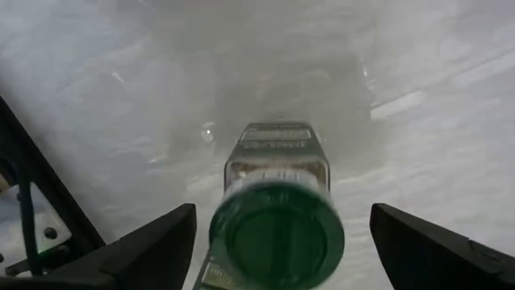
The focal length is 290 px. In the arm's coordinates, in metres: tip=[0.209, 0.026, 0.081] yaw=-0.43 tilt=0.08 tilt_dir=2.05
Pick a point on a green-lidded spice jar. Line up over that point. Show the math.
Green-lidded spice jar: pixel (278, 237)
Spot straight below the gripper: (285, 215)
Offset right in the image ≈ -0.003 m
Offset up in the image ≈ 0.001 m
Image right, in the arm's axes = (cos(yaw), sin(yaw)) = (cos(-0.43), sin(-0.43)) = (0.909, -0.417)
Image up, in the arm's axes = (-sin(yaw), cos(yaw)) = (0.417, 0.909)
Move = offset right × image right + offset up × image up = -0.003 × (0.909, -0.417) + 0.001 × (0.417, 0.909) = (-0.002, 0.002) m
Target = tip + move = (0.209, 0.026) + (-0.002, 0.002) = (0.207, 0.028) m
Distance to move = √((-0.002)² + 0.002²) = 0.003 m
Lined up to begin with (within 0.02 m)? 0.003 < 0.02, so yes
